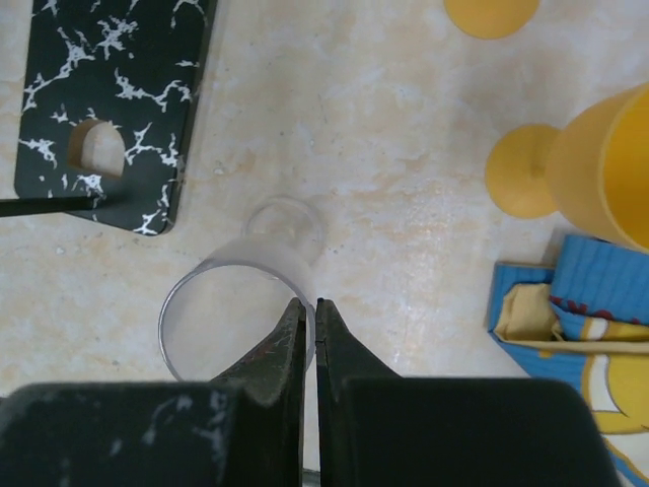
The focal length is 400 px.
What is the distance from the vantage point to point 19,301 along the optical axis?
0.382 m

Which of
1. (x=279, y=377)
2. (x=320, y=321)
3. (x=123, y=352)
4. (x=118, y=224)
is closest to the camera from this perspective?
(x=279, y=377)

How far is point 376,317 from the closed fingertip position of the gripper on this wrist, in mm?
218

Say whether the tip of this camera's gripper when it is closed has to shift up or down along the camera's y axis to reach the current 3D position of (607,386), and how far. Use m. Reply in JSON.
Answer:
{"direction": "down", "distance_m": 0.090}

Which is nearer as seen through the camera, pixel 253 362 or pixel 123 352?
pixel 253 362

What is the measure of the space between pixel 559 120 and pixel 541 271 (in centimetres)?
12.3

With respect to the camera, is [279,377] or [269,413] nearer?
[269,413]

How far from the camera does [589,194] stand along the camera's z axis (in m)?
0.176

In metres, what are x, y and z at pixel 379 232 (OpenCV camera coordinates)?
(0.048, -0.012, 0.343)

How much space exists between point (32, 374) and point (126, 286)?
0.470 feet

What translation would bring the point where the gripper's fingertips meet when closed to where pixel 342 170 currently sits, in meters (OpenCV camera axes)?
(0.019, -0.084, 0.188)

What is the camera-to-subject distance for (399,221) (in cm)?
34.0

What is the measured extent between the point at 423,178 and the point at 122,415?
0.325m

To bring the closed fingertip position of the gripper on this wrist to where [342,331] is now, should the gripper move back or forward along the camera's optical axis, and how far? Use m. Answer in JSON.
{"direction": "back", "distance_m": 0.045}

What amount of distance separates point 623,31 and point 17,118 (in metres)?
0.508

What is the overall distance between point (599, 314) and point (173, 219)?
36.5cm

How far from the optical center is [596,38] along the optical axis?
0.304m

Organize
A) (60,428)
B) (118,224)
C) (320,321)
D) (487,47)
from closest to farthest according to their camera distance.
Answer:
(60,428), (320,321), (487,47), (118,224)

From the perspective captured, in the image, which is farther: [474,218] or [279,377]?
[474,218]

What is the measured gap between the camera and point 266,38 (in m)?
0.323

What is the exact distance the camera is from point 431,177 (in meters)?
0.332

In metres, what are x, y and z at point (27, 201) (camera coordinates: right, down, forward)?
(-0.207, -0.032, 0.274)

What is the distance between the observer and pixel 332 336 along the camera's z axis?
99mm

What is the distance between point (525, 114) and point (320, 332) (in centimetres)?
29.8

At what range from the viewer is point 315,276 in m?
0.355

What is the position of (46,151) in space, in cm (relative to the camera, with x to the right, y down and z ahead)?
(-23.6, -8.1, 33.3)

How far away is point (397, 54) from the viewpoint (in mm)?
318
